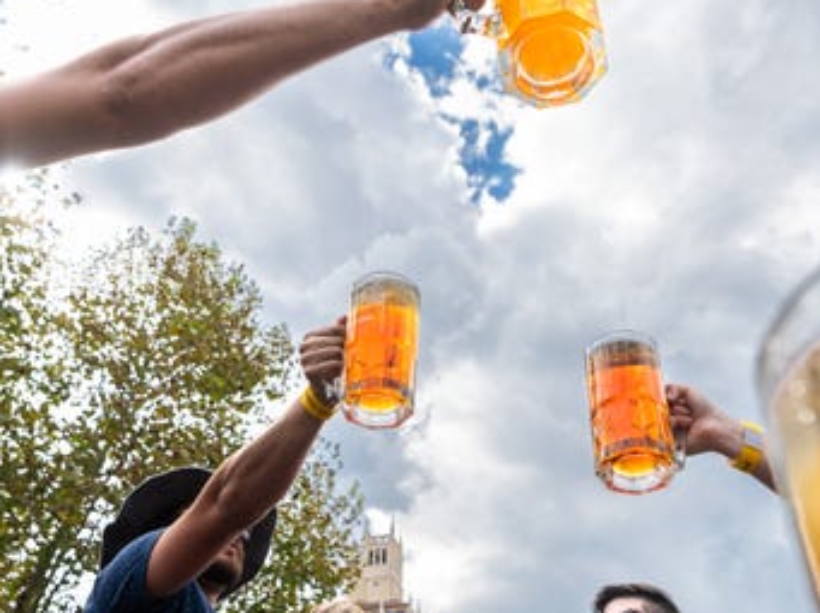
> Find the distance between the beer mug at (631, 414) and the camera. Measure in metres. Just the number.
1.23
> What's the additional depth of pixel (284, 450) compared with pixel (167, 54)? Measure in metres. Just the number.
0.49
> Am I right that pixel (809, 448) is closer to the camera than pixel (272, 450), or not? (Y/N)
Y
